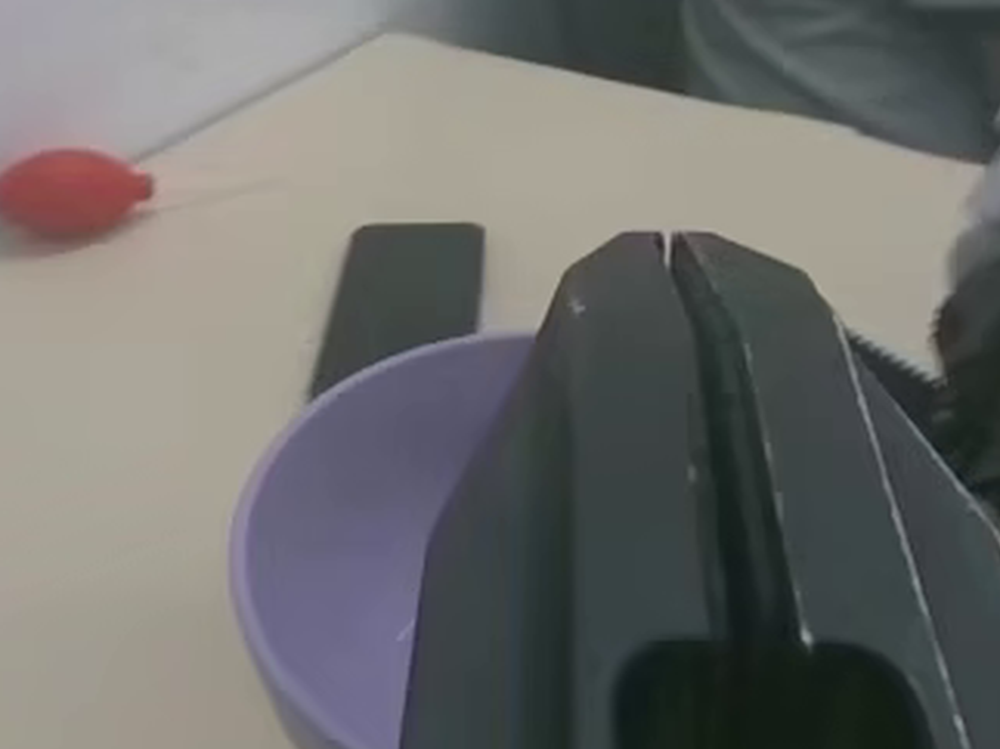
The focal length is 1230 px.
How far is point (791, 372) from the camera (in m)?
0.07
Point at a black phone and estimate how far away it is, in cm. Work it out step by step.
Pixel: (394, 295)
Opposite edges: (329, 311), (478, 311)
Size in pixels = 478 - 329 = 149 px
True size ≈ 7.1 cm
Distance = focal length · true size / size in pixels = 1230 · 7.1 / 149 = 58.6 cm
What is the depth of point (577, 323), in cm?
7.6
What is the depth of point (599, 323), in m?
0.08
